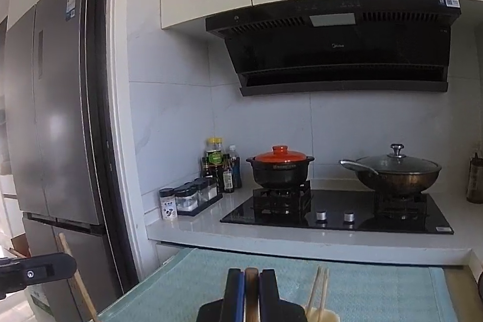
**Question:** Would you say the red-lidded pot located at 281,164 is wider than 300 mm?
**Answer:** no

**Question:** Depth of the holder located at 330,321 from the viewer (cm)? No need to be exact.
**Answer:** 40 cm

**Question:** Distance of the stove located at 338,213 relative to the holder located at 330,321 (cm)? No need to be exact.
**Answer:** 62 cm

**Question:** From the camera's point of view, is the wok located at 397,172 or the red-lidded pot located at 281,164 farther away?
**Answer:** the red-lidded pot

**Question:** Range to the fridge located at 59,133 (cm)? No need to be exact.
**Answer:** 102 cm

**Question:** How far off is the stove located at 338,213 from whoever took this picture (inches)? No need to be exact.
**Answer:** 39 in

